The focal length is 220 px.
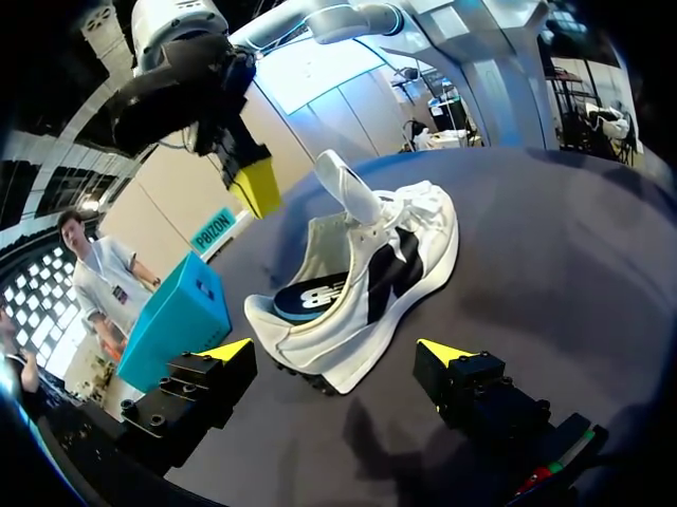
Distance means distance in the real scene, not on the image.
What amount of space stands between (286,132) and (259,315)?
88.89 inches

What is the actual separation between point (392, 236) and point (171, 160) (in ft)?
8.08

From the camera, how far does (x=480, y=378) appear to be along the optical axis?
6.0 cm

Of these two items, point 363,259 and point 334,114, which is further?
point 334,114

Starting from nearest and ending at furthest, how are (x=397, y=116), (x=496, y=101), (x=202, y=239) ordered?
(x=496, y=101) < (x=202, y=239) < (x=397, y=116)

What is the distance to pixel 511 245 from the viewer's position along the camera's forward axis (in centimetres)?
20.1

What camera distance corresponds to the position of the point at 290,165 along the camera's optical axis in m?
2.11

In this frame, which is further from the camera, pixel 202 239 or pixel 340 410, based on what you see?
pixel 202 239

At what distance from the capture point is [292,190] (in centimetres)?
98.8

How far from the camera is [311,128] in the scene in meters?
2.06

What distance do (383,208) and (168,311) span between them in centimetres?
39.6

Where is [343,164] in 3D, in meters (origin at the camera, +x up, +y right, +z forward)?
(0.074, 0.005, 0.165)

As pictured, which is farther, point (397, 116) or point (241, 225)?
point (397, 116)

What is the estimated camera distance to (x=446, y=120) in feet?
6.58

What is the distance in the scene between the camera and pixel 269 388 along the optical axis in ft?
0.81

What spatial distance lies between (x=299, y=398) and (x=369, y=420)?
0.297 ft

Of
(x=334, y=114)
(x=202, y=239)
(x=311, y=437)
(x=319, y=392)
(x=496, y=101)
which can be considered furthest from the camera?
(x=334, y=114)

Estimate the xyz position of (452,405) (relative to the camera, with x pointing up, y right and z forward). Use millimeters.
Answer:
(-56, 44, 64)

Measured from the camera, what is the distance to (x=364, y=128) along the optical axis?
232.4cm

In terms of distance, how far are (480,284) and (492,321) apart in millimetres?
46

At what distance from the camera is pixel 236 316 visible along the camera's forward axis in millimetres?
430

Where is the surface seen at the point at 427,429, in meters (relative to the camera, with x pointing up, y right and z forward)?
(-0.137, 0.073, 0.129)

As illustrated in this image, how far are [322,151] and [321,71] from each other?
900mm
